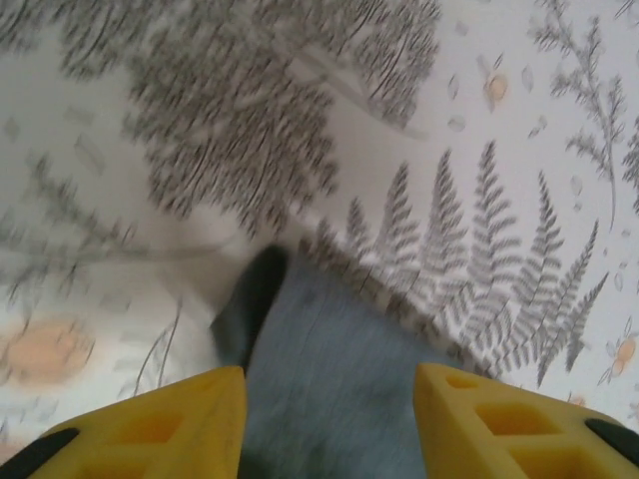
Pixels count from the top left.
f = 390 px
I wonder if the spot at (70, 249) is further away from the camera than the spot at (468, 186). no
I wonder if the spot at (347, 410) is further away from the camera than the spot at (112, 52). yes
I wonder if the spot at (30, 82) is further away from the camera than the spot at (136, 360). no
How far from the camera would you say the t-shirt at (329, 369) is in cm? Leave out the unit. 12.7
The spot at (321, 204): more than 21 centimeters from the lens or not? no
